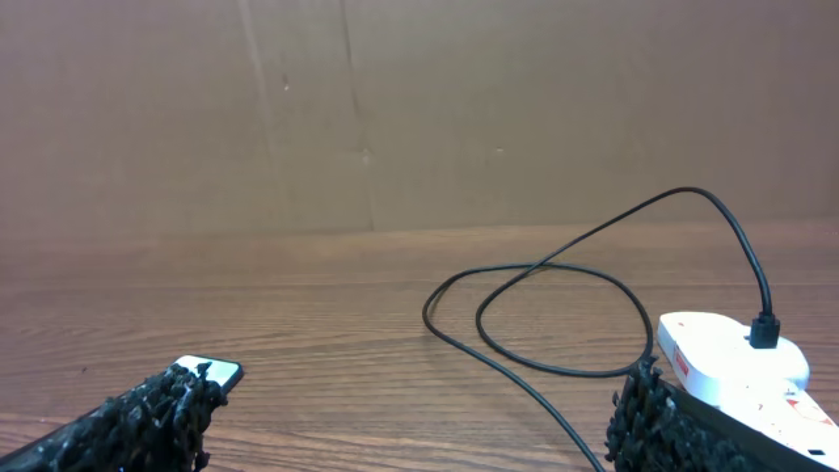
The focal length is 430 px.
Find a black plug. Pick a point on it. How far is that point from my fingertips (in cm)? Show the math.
Where the fingertips would meet: at (415, 390), depth ≈ 9.5 cm
Black plug: at (764, 334), depth ≈ 27.3 cm
Forward = object depth - fingertip depth = 27.3 - 9.5 = 17.8 cm
Right of the fingertips ≈ 22.6 cm
Down from the fingertips ≈ 3.1 cm
Straight-line distance = √(forward² + right² + down²) = √(17.8² + 22.6² + 3.1²) = 28.9 cm
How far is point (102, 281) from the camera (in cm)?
60.7
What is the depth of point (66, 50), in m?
0.615
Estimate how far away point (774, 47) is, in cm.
47.6
